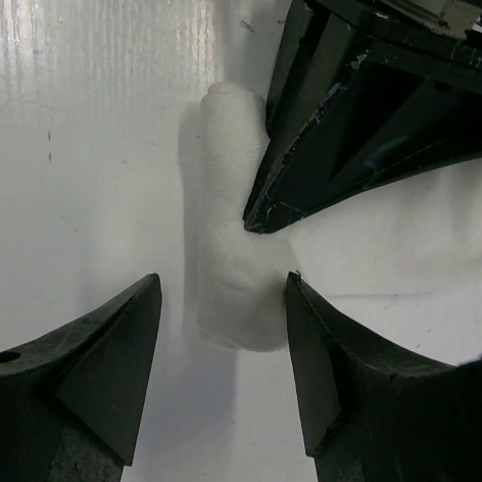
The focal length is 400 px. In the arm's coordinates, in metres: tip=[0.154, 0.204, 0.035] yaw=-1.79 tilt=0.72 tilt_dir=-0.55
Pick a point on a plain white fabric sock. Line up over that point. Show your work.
Plain white fabric sock: at (439, 229)
Going straight down, the gripper lands at: (220, 282)
Error right in the image ≈ 0.124 m
Error up in the image ≈ 0.009 m
Image right, in the arm's axes = (cos(yaw), sin(yaw)) = (cos(-1.79), sin(-1.79)) = (-0.217, -0.976)
Image up, in the arm's axes = (-sin(yaw), cos(yaw)) = (0.976, -0.217)
Move = error right × image right + error up × image up = 0.124 × (-0.217, -0.976) + 0.009 × (0.976, -0.217) = (-0.018, -0.123) m
Goal = tip + move = (0.154, 0.204) + (-0.018, -0.123) = (0.136, 0.081) m
Length of the move = √((-0.018)² + (-0.123)²) = 0.124 m
Lined up before moving (within 0.02 m)? 0.124 ≥ 0.02, so no
